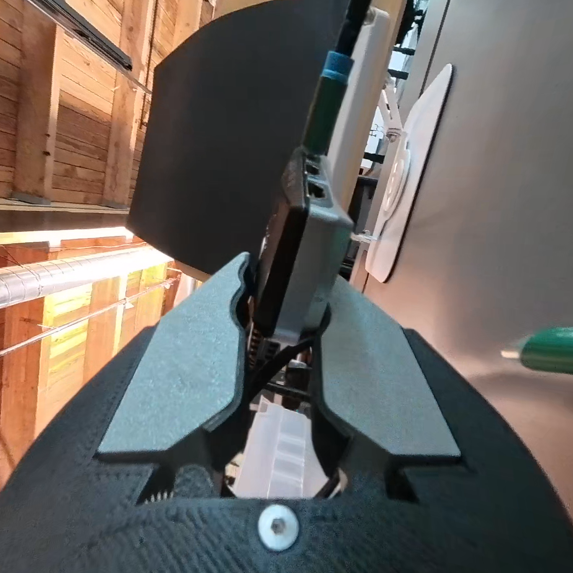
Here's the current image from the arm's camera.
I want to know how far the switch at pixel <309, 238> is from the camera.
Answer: About 0.083 m.
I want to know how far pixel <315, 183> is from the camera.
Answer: About 0.099 m.
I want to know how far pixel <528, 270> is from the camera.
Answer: About 0.144 m.
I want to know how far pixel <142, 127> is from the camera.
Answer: About 4.611 m.
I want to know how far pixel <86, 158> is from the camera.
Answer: About 3.699 m.
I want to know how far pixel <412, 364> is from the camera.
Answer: About 0.082 m.
